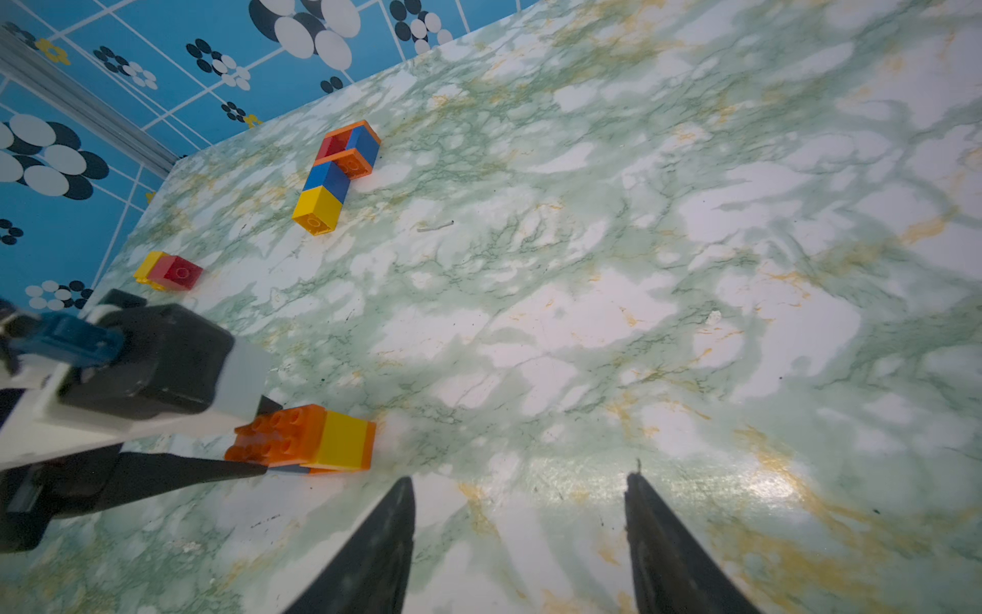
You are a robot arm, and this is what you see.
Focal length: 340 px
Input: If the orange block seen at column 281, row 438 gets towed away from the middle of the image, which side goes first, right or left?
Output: left
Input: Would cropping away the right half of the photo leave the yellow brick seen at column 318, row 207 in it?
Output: yes
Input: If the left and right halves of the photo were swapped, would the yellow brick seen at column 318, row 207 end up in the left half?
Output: no
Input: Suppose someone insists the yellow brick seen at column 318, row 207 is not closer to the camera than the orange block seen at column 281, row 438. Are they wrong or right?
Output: right
